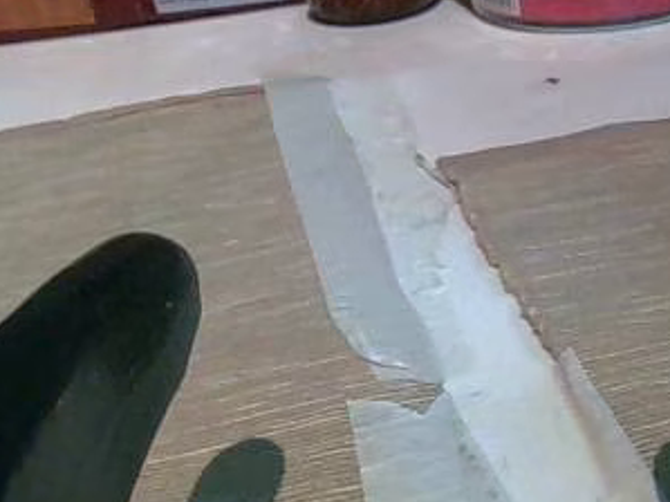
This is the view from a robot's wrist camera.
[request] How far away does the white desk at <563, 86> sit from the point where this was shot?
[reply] 29.6 cm, roughly.
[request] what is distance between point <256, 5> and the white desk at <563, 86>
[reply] 19.3 cm
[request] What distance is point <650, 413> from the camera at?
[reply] About 15.2 cm from the camera.
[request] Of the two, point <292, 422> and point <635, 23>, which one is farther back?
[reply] That's point <635, 23>.
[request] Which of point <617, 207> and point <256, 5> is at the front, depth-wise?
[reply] Point <617, 207>, by the look of it.
